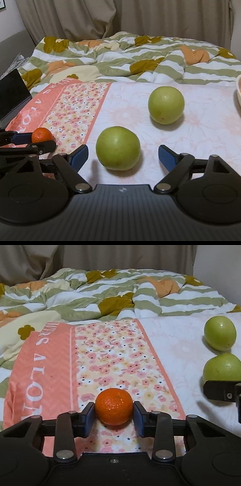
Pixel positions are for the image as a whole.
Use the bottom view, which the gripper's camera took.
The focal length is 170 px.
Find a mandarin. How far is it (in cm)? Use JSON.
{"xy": [114, 406], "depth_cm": 14.1}
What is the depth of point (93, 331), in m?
0.26
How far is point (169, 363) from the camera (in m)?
0.21
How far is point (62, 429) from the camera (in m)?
0.08
